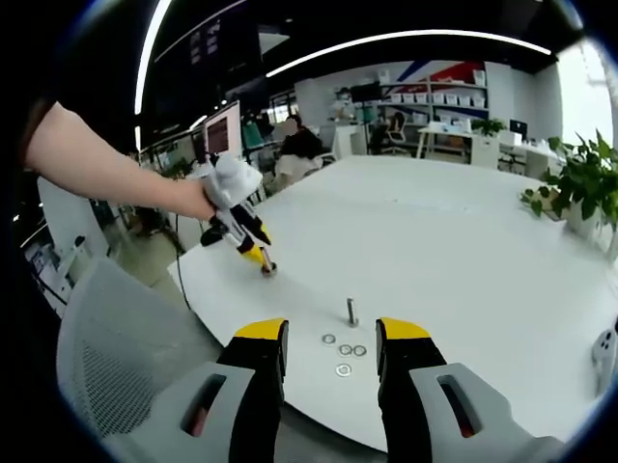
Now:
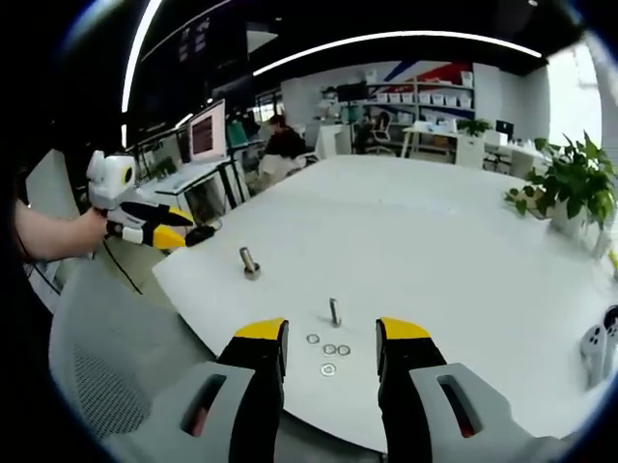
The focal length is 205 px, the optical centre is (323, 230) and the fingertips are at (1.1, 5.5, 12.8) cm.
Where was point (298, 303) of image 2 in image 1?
[316, 303]
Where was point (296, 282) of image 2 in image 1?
[313, 281]
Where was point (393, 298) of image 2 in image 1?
[408, 298]
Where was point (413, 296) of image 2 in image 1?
[427, 297]
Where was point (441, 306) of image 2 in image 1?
[453, 307]
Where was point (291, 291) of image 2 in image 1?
[308, 291]
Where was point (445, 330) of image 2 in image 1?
[455, 331]
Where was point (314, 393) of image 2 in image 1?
[328, 393]
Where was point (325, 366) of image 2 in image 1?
[340, 367]
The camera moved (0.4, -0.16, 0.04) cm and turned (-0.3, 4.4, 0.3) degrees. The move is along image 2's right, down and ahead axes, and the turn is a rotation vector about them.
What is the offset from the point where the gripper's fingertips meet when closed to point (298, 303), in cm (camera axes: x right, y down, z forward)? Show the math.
In image 1: (316, 303)
Lens distortion: small
Corrected for the turn = (316, 303) rotated by (0.3, -4.4, -0.3) degrees = (301, 302)
Shift in x = 301 - 298 = 3 px, too small to triangulate
Estimated depth: about 33.8 cm
Right of the camera: about -4.3 cm
Down from the camera: about 12.7 cm
Offset = (right, down, depth) - fingertips = (-4.3, 12.7, 33.8) - (1.1, 5.5, 12.8) = (-5.4, 7.2, 21.0) cm
Between the fingers? no
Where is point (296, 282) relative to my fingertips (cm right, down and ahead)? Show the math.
In image 1: (313, 281)
Lens distortion: small
Corrected for the turn = (313, 281) rotated by (0.3, -4.4, -0.3) degrees = (297, 280)
Shift in y = 280 - 282 = -2 px, too small to triangulate
Estimated depth: about 38.3 cm
Right of the camera: about -5.2 cm
Down from the camera: about 10.0 cm
Offset = (right, down, depth) - fingertips = (-5.2, 10.0, 38.3) - (1.1, 5.5, 12.8) = (-6.3, 4.5, 25.5) cm
Between the fingers? no
